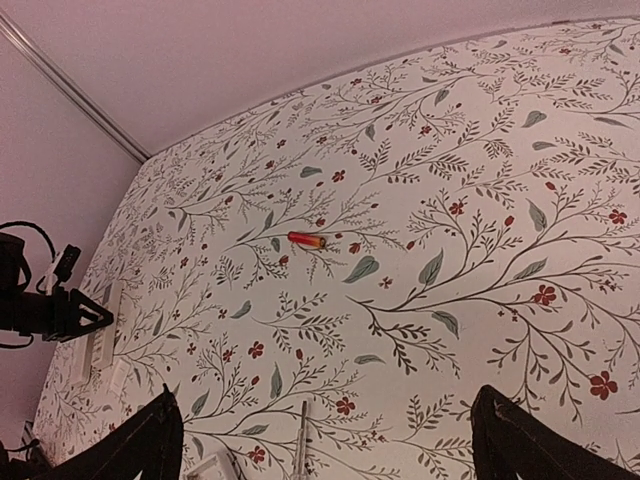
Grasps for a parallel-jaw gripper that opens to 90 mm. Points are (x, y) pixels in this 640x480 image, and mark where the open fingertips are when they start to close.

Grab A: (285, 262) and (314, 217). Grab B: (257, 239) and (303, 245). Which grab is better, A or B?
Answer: A

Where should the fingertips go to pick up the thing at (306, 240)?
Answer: [[283, 236], [335, 246]]

